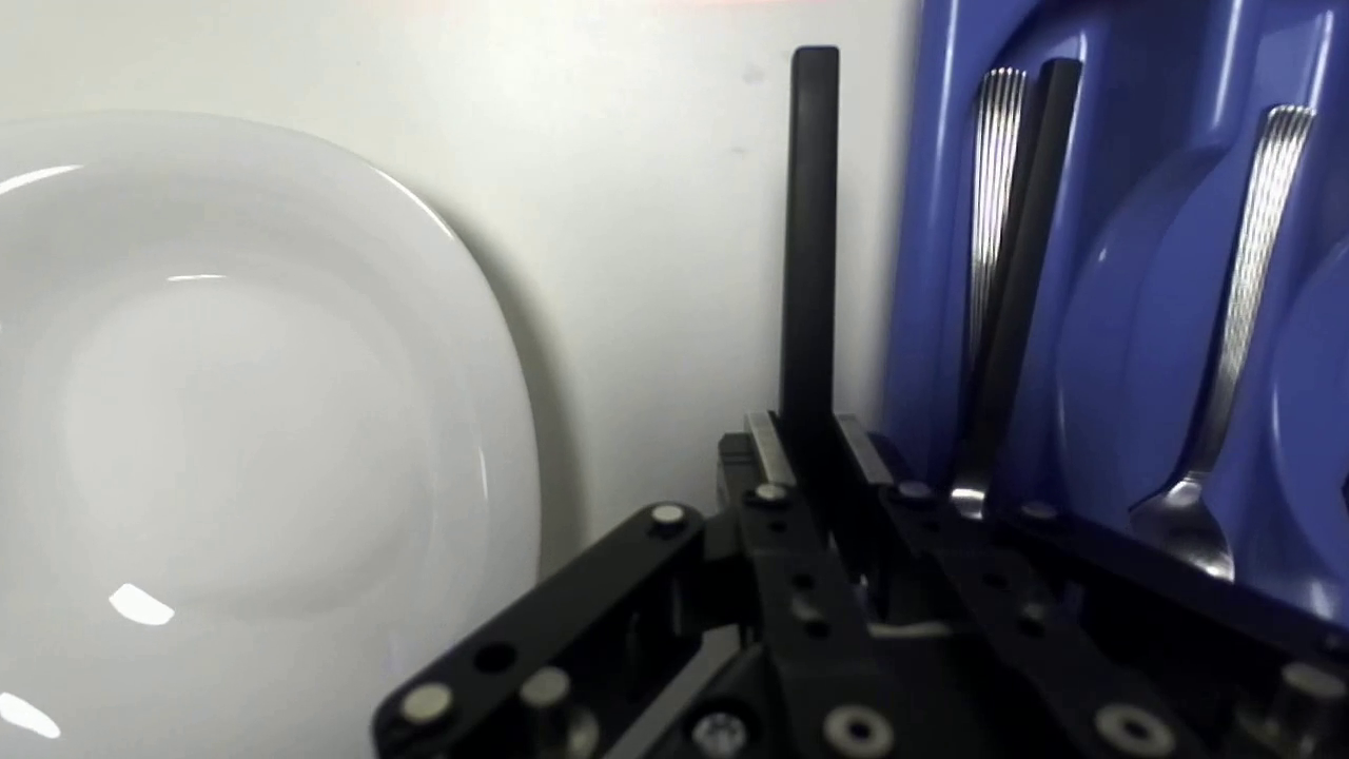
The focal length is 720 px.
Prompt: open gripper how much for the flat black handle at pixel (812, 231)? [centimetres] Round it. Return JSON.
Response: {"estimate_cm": 1}

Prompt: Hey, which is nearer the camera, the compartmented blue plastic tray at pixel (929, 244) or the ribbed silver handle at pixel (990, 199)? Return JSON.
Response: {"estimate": "compartmented blue plastic tray"}

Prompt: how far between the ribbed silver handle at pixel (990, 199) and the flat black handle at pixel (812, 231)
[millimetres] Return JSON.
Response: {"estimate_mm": 83}

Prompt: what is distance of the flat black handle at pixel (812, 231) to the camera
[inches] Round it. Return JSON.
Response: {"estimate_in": 7}

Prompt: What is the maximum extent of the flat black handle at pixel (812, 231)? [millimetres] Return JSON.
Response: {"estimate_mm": 90}

